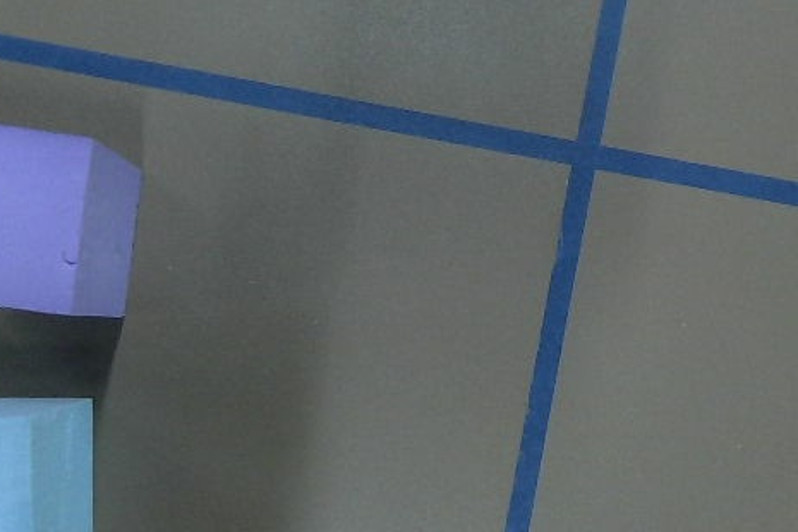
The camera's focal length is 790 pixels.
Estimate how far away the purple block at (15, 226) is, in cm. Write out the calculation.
Actual span ~ 6.0 cm
Endpoints: (5, 307), (28, 130)
Span in pixels = sqrt((28 - 5)**2 + (307 - 130)**2) = 178 px
Depth = focal length * actual span / span in pixels = 790 * 6.0 / 178 = 26.6 cm
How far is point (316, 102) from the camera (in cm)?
32.8
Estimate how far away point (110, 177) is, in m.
0.289
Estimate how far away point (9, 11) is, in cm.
32.4
